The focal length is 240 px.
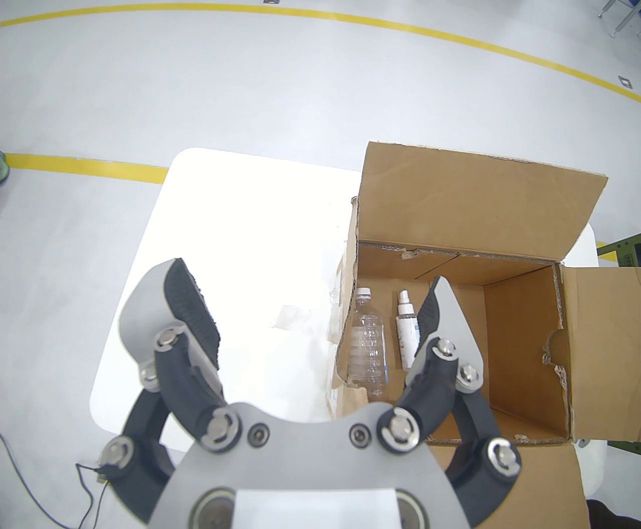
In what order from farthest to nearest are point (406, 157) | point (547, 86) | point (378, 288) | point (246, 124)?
point (547, 86) → point (246, 124) → point (378, 288) → point (406, 157)

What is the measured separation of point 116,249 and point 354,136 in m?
1.328

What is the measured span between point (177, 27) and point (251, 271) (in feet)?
6.869

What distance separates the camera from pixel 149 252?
0.472 m

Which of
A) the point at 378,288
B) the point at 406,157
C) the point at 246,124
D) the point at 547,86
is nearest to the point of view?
the point at 406,157

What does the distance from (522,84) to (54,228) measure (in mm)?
2886

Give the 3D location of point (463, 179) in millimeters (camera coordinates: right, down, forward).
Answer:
(172, -100, 268)

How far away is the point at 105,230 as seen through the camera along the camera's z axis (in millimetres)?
1115

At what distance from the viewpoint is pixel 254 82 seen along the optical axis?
1.364m

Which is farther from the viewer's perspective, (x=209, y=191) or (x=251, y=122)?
(x=251, y=122)

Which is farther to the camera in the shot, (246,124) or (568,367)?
(246,124)

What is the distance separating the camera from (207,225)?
1.612 ft

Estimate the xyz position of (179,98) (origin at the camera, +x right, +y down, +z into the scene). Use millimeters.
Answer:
(-776, -974, 1325)

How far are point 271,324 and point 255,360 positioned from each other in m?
0.070

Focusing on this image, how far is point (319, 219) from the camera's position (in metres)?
0.501

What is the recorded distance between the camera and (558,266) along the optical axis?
12.55 inches

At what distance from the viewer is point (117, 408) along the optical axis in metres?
0.401

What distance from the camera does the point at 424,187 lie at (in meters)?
0.276

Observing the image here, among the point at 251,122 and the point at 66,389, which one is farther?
the point at 251,122

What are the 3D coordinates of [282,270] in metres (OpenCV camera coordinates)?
(-0.059, 0.007, 0.472)

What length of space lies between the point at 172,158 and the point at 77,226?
57.4 cm

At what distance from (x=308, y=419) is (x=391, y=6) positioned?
8.246 feet

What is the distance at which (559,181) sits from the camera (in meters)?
0.260
